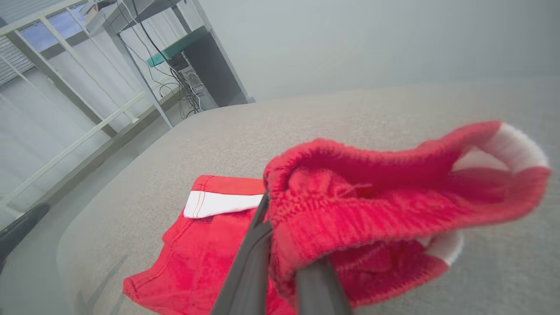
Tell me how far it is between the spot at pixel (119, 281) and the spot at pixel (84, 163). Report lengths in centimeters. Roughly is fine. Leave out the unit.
156
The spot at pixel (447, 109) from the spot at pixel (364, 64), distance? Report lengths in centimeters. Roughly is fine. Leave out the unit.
37
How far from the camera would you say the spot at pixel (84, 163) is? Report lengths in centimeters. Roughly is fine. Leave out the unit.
137
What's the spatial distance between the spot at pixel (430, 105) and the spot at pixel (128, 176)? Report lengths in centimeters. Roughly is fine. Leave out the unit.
60
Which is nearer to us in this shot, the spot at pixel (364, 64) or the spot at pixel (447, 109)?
spot at pixel (447, 109)
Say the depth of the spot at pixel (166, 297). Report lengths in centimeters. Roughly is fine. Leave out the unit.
19
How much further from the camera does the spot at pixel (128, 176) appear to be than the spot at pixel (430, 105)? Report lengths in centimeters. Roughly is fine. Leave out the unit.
24
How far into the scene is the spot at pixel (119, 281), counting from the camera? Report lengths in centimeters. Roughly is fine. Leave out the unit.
26
